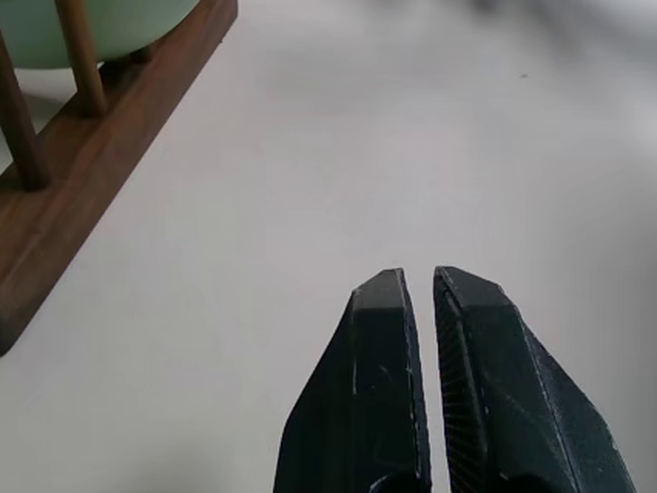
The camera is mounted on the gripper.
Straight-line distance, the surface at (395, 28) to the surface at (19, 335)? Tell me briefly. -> Straight-line distance, the surface at (395, 28) to the surface at (19, 335): 22.7 cm.
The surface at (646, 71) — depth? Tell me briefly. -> The camera is separated from the surface at (646, 71) by 30.5 cm.
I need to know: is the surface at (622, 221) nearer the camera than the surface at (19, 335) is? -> No
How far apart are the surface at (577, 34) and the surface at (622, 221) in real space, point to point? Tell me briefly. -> The surface at (622, 221) lies at a distance from the surface at (577, 34) of about 14.6 cm.
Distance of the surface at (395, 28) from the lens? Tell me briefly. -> Relative to the camera, the surface at (395, 28) sits at a depth of 30.9 cm.
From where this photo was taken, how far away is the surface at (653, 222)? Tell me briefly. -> From the viewpoint of this photo, the surface at (653, 222) is 22.8 cm away.
